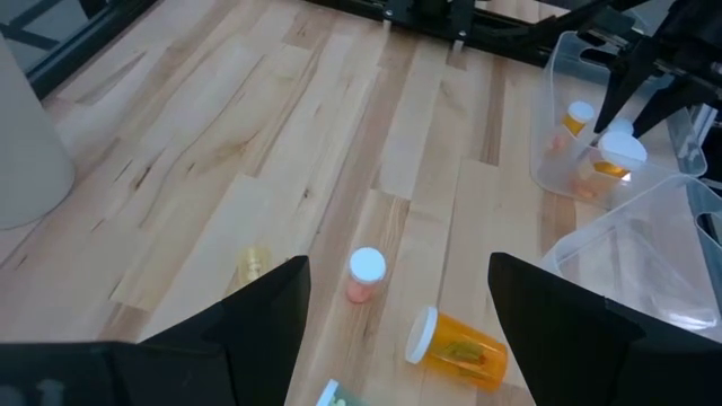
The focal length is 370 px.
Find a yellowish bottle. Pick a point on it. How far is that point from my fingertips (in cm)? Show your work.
Where the fingertips would meet: pixel (398, 270), depth ≈ 11.0 cm
Yellowish bottle: pixel (447, 345), depth ≈ 27.1 cm
Ahead = object depth - fingertip depth = 27.1 - 11.0 = 16.1 cm
Right of the fingertips ≈ 5.1 cm
Down from the fingertips ≈ 8.4 cm
Straight-line distance = sqrt(ahead^2 + right^2 + down^2) = sqrt(16.1^2 + 5.1^2 + 8.4^2) = 18.9 cm
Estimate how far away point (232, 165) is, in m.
0.374
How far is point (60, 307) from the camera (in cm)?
28.2
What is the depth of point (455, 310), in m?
0.323
